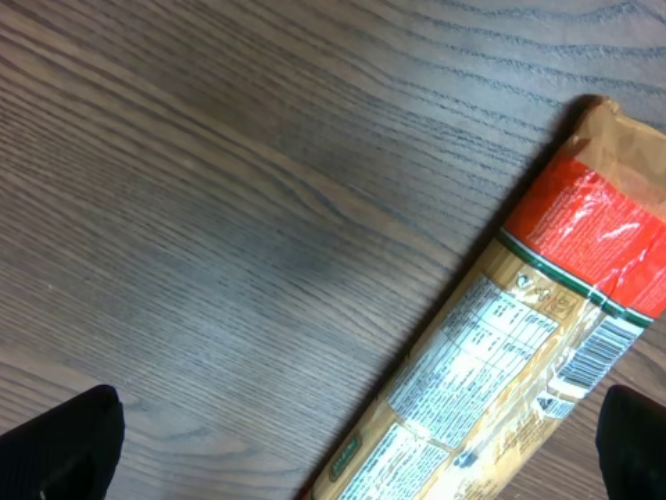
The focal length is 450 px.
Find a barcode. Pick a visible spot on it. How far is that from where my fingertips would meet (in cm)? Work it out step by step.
Where the fingertips would meet: at (347, 410), depth ≈ 9.5 cm
Barcode: at (615, 335), depth ≈ 20.0 cm
Forward = object depth − fingertip depth = 20.0 − 9.5 = 10.5 cm
Right of the fingertips ≈ 11.9 cm
Down from the fingertips ≈ 0.4 cm
Distance = √(forward² + right² + down²) = √(10.5² + 11.9² + 0.4²) = 15.9 cm
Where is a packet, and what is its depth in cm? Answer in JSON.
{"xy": [633, 221], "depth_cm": 17.8}
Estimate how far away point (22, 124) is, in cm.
20.3
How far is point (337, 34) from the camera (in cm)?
18.8
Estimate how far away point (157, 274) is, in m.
0.227
